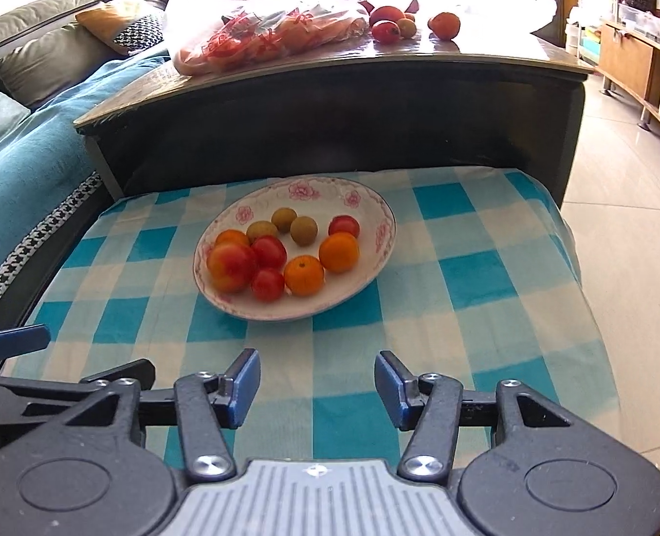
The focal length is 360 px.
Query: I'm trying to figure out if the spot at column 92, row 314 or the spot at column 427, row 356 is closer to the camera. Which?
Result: the spot at column 427, row 356
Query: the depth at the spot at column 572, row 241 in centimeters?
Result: 31.5 centimetres
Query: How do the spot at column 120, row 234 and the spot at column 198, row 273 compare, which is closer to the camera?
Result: the spot at column 198, row 273
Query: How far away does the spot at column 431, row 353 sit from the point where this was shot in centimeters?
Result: 24.6 centimetres
